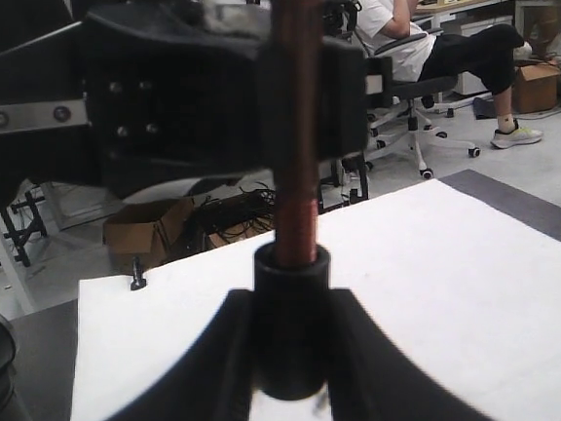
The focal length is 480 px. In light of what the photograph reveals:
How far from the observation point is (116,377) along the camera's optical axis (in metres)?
0.534

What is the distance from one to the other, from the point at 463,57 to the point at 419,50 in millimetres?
208

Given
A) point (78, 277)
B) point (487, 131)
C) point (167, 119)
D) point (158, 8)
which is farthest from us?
point (487, 131)

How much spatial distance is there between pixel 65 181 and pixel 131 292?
1.852 feet

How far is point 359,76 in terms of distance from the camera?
0.310ft

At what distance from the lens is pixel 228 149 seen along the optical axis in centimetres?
10.4

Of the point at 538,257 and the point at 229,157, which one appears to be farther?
the point at 538,257

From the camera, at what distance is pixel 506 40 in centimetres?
212.7

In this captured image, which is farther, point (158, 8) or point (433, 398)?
point (158, 8)

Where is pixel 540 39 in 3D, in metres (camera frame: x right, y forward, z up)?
(1.626, 2.963, 1.071)

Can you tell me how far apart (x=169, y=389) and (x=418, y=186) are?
30.87 inches

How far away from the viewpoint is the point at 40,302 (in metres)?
1.972

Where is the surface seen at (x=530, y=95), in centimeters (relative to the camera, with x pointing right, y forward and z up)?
(144.7, 275.1, 66.9)

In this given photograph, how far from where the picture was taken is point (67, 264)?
2234 mm

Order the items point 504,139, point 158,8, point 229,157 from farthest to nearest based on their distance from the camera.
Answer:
point 504,139
point 158,8
point 229,157

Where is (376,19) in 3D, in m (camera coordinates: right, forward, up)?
(0.426, 2.104, 0.849)

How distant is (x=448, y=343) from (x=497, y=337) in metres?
0.047

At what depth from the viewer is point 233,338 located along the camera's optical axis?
93 millimetres

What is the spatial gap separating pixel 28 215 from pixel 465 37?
2378 millimetres

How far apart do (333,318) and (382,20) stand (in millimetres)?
2224

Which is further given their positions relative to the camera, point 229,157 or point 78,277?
point 78,277

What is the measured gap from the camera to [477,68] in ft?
7.523

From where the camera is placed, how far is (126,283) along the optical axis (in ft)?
2.322
